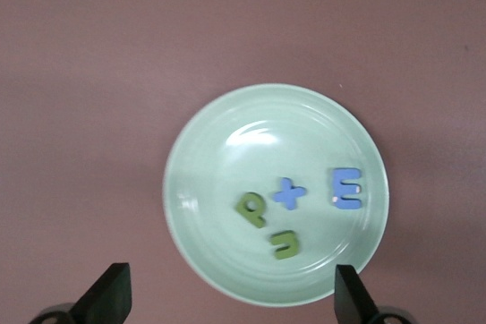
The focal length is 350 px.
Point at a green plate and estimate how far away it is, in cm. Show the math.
Pixel: (276, 189)
Edges: (189, 262), (362, 125)
Size in the image = √((362 - 189)² + (262 - 125)²) = 221 px
True size ≈ 20.0 cm
Distance from the camera = focal length × true size / size in the image = 350 × 20.0 / 221 = 31.7 cm
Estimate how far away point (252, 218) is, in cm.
32.5
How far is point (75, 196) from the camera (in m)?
0.366
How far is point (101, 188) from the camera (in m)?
0.361
